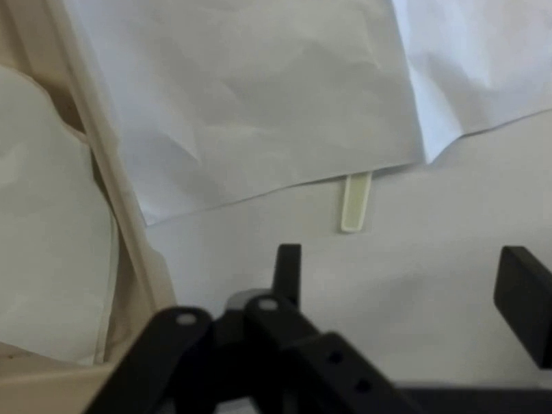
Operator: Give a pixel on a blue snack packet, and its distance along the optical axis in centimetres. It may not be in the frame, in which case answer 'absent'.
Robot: absent
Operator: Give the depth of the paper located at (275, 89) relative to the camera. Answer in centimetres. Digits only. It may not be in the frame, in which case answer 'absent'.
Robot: 18.5
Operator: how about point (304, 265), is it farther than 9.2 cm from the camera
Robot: yes
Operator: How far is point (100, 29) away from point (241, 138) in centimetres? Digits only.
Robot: 6.2
